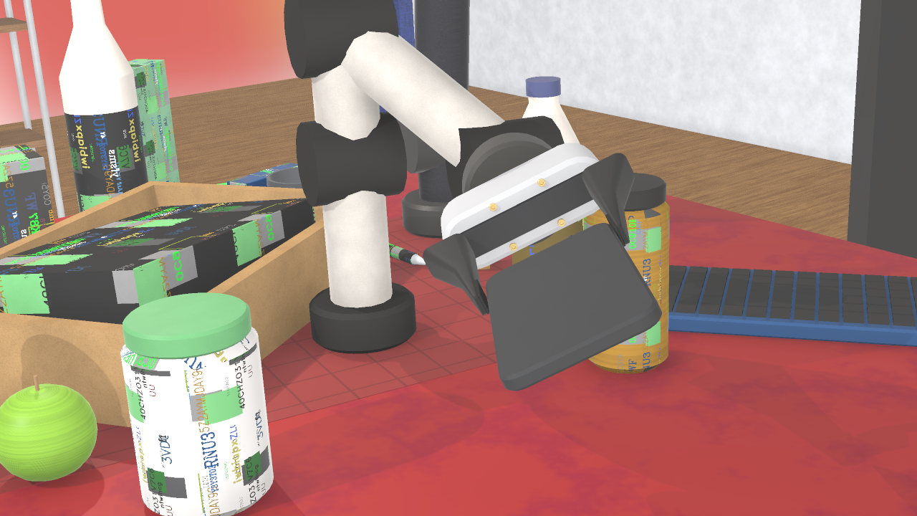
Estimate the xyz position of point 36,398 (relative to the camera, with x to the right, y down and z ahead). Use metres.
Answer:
(-0.275, 0.092, 0.770)

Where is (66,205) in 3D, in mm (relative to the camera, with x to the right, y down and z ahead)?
(-1307, -176, 3947)

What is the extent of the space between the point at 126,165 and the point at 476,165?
0.580 metres

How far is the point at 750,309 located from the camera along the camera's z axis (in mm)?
975

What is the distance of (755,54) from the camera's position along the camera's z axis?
4199 millimetres

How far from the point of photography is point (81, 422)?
2.543 feet

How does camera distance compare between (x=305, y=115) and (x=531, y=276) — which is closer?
(x=531, y=276)

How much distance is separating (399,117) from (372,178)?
0.191 feet

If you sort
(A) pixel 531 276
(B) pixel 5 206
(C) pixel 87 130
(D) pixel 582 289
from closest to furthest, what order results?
(D) pixel 582 289 < (A) pixel 531 276 < (B) pixel 5 206 < (C) pixel 87 130

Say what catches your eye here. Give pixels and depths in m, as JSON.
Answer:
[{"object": "box", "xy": [146, 258], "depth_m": 0.903}]

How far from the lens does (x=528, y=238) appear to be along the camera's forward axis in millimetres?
750

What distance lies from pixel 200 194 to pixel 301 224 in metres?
0.160

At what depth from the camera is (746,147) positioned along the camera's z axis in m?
4.250

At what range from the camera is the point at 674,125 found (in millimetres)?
4613

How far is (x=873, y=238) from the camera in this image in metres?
2.458

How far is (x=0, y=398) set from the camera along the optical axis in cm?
89.6

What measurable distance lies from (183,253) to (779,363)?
0.471 m
